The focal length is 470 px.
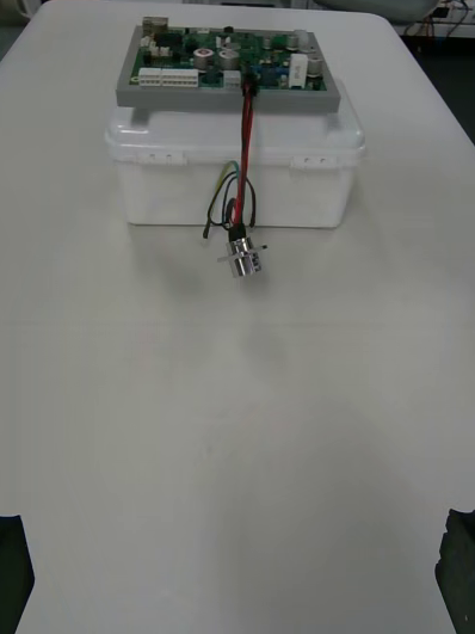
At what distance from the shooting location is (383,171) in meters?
0.62

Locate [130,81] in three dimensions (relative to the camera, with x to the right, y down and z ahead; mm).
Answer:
(-96, -211, 418)

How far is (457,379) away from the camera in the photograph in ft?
1.32

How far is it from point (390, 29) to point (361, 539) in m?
1.07

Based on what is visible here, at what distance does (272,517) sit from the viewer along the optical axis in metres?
0.32

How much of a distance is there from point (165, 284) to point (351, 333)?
18.3cm

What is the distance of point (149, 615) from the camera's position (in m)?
0.28

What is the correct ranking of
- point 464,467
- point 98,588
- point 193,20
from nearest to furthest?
point 98,588 < point 464,467 < point 193,20

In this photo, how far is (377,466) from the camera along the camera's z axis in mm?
346

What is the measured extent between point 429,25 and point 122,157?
291.2cm

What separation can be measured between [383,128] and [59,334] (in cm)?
56.2

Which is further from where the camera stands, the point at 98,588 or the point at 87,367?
the point at 87,367

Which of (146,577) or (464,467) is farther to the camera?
(464,467)

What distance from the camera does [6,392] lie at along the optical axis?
37.1cm

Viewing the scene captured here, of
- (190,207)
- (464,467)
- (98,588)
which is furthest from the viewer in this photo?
(190,207)

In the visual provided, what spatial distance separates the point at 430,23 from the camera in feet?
8.58

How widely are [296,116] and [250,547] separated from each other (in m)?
0.35

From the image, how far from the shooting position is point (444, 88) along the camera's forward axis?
2459mm

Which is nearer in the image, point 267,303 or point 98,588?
point 98,588

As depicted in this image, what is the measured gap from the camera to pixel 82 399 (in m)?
0.37

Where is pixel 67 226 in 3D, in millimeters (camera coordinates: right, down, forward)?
(-183, -98, 507)

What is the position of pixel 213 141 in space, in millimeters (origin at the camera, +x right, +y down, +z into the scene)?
(-22, -161, 429)

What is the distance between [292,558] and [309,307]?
0.734ft
